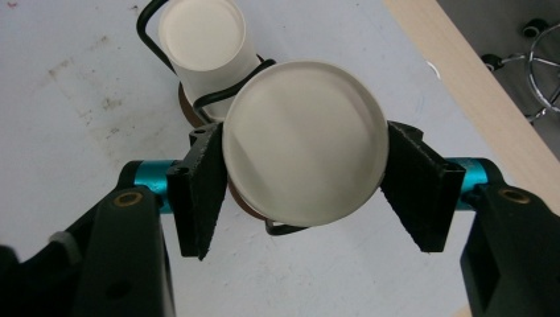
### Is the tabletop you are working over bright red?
No, it's pale grey.

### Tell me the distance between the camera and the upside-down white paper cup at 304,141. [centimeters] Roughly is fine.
Maybe 10 centimetres.

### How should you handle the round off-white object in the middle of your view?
Grip it gently and evenly from both sides so it doesn't get crushed or slip.

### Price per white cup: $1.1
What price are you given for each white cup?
Each white cup is priced at $1.1.

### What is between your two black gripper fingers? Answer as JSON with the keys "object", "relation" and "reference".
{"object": "round off-white object", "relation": "between", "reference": "black gripper fingers"}

